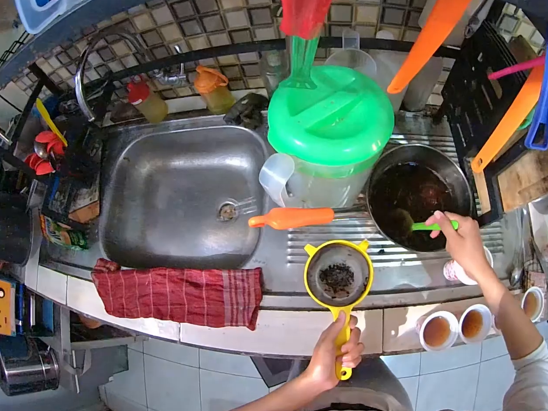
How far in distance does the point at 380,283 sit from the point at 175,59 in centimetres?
67.3

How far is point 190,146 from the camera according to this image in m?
0.760

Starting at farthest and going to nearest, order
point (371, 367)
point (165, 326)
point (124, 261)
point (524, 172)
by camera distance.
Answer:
1. point (124, 261)
2. point (371, 367)
3. point (165, 326)
4. point (524, 172)

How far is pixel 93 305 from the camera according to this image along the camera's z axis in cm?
52.7

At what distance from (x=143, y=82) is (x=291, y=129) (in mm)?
528

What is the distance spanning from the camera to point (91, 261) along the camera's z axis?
57.6 centimetres

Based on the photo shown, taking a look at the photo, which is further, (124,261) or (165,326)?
(124,261)

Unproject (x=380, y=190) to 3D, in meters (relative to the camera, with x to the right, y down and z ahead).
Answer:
(0.197, -0.028, 0.476)

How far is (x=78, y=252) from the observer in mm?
620

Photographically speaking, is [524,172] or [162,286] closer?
[524,172]

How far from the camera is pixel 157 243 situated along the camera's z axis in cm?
73.3

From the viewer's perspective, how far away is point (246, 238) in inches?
26.32

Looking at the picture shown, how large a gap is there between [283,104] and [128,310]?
0.543 meters

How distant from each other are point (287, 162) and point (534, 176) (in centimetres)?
38.6

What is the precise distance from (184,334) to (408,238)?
1.603 ft

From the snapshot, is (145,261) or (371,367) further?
(145,261)

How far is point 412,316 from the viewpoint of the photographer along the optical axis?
0.426 metres

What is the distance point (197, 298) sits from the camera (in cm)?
50.2

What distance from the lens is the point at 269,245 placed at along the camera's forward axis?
1.740ft

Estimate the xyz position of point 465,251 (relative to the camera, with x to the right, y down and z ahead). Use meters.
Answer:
(0.262, 0.066, 0.301)

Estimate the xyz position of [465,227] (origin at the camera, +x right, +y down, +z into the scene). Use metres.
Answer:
(0.272, 0.034, 0.315)

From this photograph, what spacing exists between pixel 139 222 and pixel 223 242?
0.955ft

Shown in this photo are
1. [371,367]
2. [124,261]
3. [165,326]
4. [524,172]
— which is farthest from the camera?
[124,261]
